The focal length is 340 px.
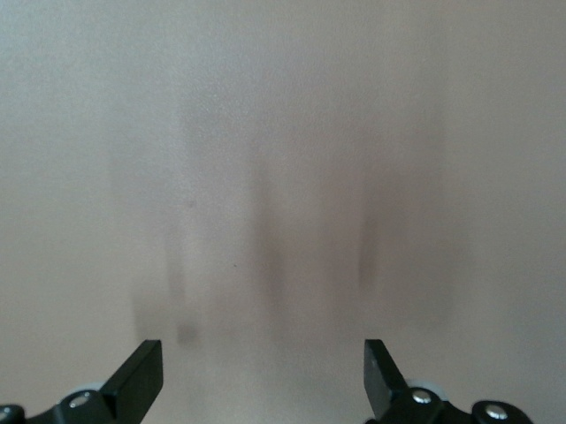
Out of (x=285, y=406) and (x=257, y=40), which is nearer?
(x=257, y=40)

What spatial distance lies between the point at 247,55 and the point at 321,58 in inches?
1.33

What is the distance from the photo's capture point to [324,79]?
157 mm

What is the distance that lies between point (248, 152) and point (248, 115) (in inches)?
0.67

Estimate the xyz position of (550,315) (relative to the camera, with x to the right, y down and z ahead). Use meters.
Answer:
(0.138, 0.052, 0.177)

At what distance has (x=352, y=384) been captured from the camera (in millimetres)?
180

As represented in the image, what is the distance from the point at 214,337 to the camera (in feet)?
0.572

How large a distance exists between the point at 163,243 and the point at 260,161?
0.206 ft

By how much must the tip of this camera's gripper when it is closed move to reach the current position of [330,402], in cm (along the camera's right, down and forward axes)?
(3.4, 3.7, 1.8)

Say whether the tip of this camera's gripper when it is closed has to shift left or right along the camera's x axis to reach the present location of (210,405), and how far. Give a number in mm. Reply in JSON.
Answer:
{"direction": "left", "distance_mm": 29}

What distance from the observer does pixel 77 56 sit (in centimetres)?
15.4

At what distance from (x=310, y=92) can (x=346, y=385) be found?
15.0 centimetres

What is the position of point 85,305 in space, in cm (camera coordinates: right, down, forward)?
(-10.3, 4.6, 17.4)

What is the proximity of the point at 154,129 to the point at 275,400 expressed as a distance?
0.151 m

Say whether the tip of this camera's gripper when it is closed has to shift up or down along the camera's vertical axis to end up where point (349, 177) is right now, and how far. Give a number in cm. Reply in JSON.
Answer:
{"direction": "up", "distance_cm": 8.1}

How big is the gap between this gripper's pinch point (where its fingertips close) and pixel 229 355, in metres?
0.024

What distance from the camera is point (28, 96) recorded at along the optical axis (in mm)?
156

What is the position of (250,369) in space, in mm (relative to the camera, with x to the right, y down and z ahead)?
(-18, 80, 178)

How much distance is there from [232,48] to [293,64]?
0.029 meters

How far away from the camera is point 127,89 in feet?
0.516

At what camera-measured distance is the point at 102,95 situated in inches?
6.20

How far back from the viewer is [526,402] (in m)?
0.182

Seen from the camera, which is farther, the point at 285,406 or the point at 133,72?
the point at 285,406

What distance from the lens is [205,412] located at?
7.15 inches
